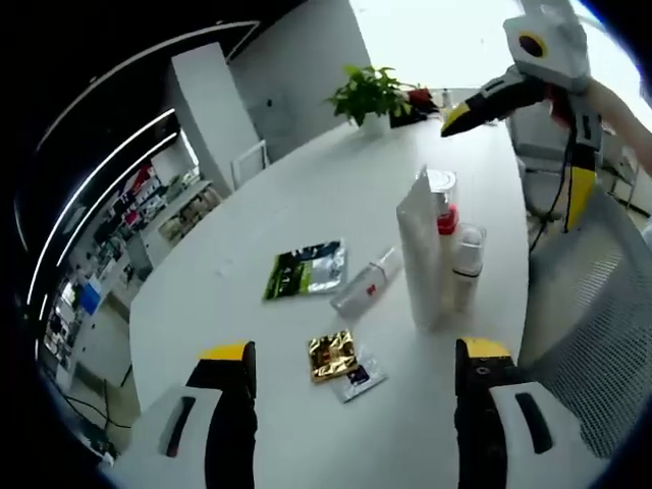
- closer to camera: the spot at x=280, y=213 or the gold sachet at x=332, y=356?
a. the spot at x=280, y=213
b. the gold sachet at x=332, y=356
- b. the gold sachet at x=332, y=356
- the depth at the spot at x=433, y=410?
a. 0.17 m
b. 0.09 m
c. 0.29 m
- a. 0.17 m
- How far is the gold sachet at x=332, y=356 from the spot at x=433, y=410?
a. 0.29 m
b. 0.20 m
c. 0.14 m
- c. 0.14 m
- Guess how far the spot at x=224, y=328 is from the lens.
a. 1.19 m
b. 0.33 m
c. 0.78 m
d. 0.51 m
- b. 0.33 m
